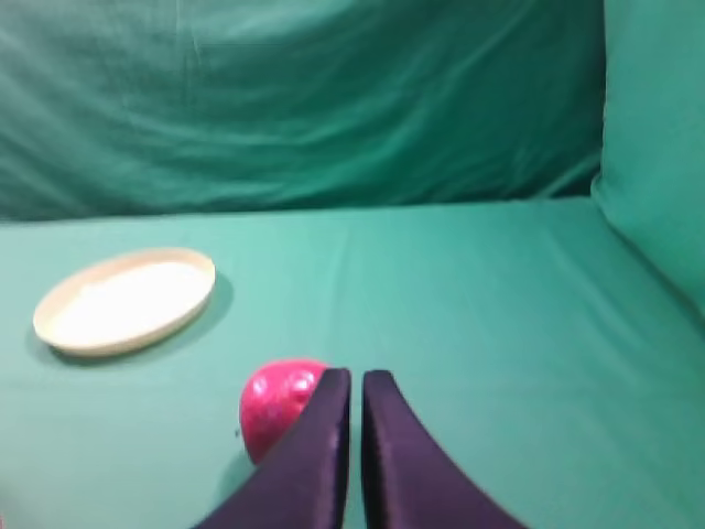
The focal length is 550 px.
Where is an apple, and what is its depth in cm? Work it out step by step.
Position in the image: (277, 407)
Edge pixels: (242, 436), (303, 360)
Span in pixels = √((303 - 242)² + (436 - 360)²) = 97 px
True span ≈ 6.4 cm
Distance = focal length · true span / span in pixels = 550 · 6.4 / 97 = 36.3 cm
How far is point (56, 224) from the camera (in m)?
0.863
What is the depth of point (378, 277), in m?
0.604
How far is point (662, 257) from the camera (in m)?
0.535
